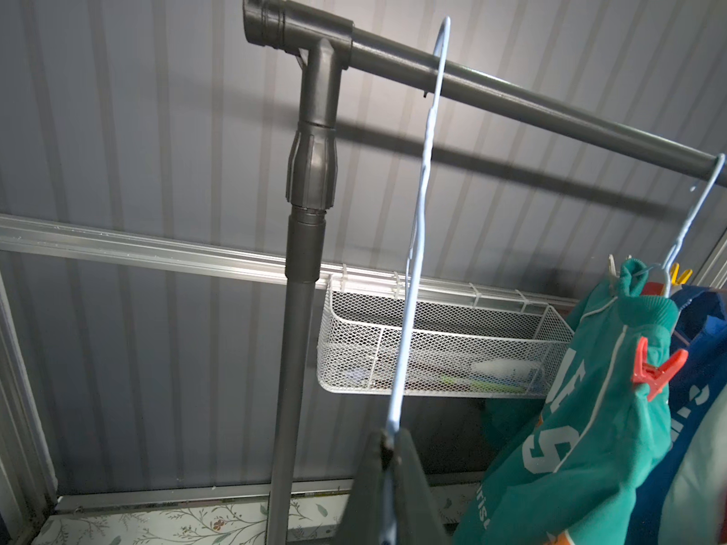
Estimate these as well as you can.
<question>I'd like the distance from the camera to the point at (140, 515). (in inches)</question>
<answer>Maybe 22.1 in.</answer>
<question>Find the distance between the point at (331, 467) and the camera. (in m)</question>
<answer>Its depth is about 0.675 m.</answer>
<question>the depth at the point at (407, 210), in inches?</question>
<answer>The camera is 17.7 in from the point at (407, 210).</answer>
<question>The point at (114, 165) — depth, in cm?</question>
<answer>Roughly 38.3 cm from the viewpoint.</answer>
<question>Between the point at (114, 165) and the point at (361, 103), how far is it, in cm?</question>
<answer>Estimated: 30.0 cm.</answer>
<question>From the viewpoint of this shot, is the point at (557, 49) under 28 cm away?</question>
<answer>no</answer>
